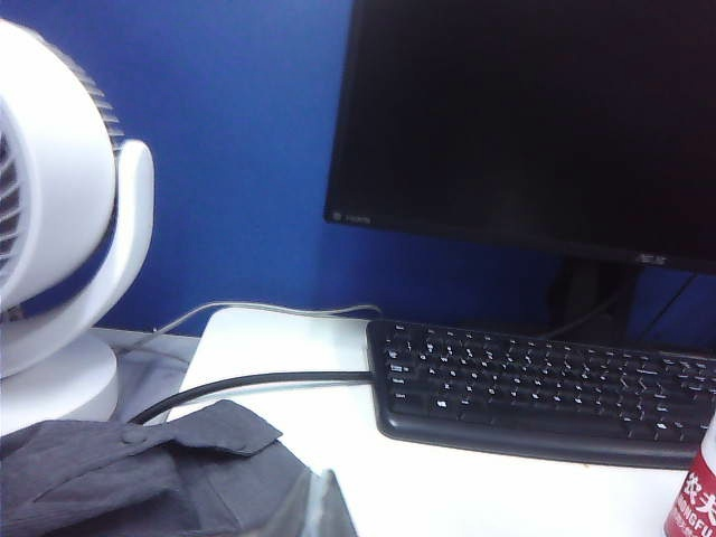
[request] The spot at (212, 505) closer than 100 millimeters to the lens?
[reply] No.
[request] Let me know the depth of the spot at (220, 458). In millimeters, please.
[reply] 298 millimeters.
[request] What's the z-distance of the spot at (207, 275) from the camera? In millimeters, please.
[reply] 575 millimeters.
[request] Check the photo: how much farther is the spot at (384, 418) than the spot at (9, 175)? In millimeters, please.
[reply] 98 millimeters.
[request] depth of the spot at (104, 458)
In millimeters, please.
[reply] 243 millimeters.
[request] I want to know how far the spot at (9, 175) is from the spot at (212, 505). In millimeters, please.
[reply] 206 millimeters.
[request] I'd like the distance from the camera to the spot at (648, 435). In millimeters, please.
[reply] 393 millimeters.
